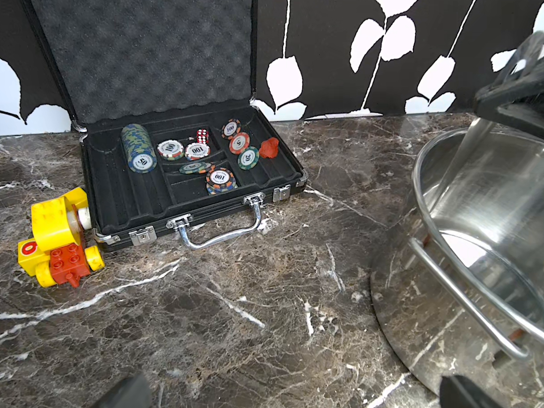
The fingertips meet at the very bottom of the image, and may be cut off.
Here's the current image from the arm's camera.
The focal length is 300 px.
The lateral shift required before the jaws line up with the thin handle @ (520,353) is 16 cm right.
Measured along the approach axis, the fingertips are short of the thin handle @ (520,353) by 9 cm.
